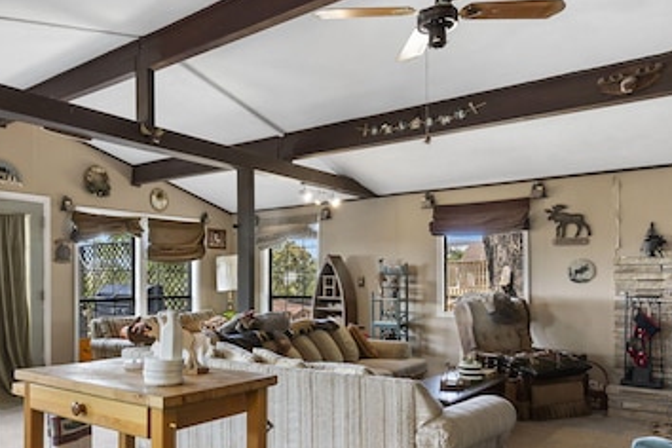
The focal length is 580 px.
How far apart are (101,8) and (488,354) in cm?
442

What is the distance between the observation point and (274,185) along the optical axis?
7.69 metres

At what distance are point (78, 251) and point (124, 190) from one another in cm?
100

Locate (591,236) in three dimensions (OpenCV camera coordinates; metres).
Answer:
(2.56, 0.16, 6.50)

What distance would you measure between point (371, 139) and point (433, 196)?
2018 millimetres

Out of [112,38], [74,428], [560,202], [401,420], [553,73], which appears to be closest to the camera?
[74,428]

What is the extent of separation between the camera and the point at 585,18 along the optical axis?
3.88 metres

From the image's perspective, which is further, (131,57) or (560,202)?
(560,202)

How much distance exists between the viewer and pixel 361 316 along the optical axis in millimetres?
7732

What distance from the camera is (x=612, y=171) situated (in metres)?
6.47

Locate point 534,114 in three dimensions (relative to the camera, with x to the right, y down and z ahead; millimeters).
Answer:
(1450, -799, 4784)

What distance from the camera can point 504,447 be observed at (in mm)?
3242

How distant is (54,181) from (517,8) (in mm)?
5018

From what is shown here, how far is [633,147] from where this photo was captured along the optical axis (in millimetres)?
5954

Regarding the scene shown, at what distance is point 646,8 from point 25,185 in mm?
5362

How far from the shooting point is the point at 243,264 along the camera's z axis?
548cm

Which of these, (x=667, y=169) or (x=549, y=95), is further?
(x=667, y=169)

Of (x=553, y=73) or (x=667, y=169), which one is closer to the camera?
(x=553, y=73)

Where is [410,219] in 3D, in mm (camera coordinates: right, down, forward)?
(884, -35, 7498)

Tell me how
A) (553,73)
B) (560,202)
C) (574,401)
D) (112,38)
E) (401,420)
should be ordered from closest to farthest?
1. (401,420)
2. (112,38)
3. (553,73)
4. (574,401)
5. (560,202)

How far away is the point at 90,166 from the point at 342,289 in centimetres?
343

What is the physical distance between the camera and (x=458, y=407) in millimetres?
2895

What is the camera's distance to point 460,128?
5142 millimetres
